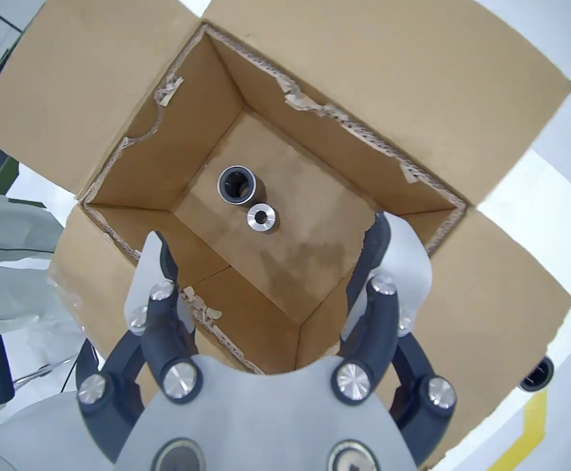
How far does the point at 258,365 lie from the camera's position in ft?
0.720

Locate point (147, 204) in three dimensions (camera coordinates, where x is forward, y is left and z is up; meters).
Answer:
(0.316, 0.200, 0.044)

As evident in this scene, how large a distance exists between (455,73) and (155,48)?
26.4 centimetres

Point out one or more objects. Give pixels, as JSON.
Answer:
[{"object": "dark cylinder", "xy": [535, 373]}]

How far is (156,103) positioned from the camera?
0.719ft

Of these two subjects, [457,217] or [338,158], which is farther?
[338,158]

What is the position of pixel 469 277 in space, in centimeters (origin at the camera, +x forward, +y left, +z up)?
(18.1, -14.6, -3.4)

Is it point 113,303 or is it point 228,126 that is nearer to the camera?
point 113,303

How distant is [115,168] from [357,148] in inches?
9.91

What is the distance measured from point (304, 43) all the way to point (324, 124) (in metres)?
0.069

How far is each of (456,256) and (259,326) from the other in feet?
0.697

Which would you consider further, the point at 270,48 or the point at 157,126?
the point at 157,126

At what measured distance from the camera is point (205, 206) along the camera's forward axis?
36.6cm

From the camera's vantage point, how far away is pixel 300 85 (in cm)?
19.6

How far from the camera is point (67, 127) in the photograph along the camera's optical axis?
19.8cm

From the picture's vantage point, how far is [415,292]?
0.278 ft

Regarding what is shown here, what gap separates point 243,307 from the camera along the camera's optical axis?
0.285 m

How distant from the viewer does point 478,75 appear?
15.7 centimetres
